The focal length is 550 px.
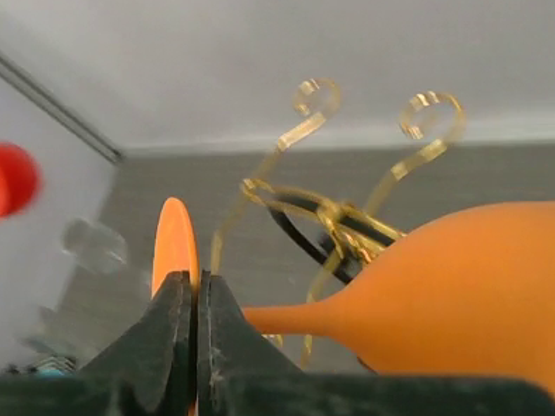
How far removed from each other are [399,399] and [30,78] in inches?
39.04

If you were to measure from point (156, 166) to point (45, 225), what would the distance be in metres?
0.251

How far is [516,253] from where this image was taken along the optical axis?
0.178 metres

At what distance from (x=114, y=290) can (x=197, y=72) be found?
38.9 centimetres

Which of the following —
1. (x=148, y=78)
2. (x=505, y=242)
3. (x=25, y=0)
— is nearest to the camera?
(x=505, y=242)

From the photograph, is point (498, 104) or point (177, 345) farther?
point (498, 104)

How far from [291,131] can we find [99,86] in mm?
319

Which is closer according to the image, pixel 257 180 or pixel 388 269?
pixel 388 269

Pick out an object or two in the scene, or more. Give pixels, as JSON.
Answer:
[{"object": "orange wine glass", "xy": [520, 297]}]

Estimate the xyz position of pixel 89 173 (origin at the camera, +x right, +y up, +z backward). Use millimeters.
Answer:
(-390, 72, -1109)

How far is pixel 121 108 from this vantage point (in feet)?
2.991

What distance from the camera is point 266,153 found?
884mm

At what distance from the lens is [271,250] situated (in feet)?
2.579

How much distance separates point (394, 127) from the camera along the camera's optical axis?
0.766 metres

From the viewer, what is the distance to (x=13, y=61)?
0.863 meters

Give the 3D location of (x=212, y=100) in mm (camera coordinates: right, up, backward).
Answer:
(-97, 160, -822)

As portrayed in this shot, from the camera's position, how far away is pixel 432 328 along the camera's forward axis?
173 millimetres

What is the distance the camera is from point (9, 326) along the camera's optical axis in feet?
3.141
